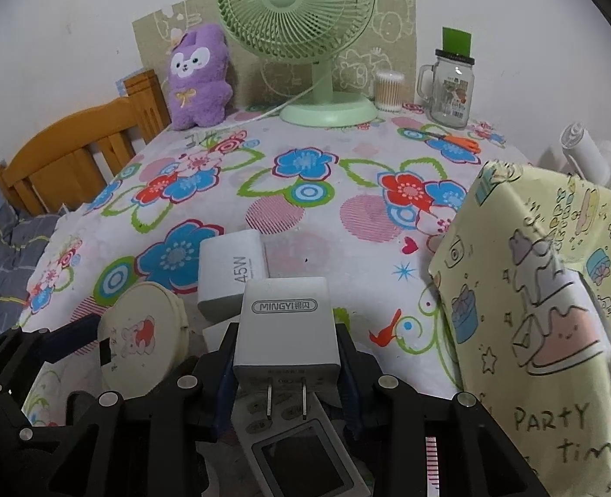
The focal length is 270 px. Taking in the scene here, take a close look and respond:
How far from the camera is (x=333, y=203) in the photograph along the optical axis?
9.66 inches

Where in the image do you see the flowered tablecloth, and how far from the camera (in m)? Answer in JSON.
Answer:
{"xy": [333, 235], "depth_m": 0.216}

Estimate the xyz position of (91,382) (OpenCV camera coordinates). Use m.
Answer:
(-0.155, 0.096, 0.130)

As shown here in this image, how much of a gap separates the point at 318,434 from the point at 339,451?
13 millimetres

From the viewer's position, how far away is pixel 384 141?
0.342 metres

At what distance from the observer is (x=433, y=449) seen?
9.5 centimetres

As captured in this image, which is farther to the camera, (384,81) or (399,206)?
(384,81)

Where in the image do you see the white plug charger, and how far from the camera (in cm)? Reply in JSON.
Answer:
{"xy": [285, 327], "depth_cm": 9.9}

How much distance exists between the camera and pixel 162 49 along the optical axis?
1.318 feet

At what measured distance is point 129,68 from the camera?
419 millimetres

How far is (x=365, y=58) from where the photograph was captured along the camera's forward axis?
437 mm

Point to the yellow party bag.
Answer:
(541,335)

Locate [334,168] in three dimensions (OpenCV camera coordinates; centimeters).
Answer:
(3.3, -9.0, 29.1)

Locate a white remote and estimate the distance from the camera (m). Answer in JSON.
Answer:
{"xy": [302, 466], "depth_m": 0.089}

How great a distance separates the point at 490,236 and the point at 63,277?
1.201 feet

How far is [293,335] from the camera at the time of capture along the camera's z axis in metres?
0.096

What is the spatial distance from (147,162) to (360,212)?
1.143 ft

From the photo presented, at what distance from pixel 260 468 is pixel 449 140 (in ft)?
1.461

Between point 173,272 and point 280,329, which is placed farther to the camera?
point 173,272

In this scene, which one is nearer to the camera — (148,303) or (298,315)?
(298,315)

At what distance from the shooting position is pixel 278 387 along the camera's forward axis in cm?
9.6
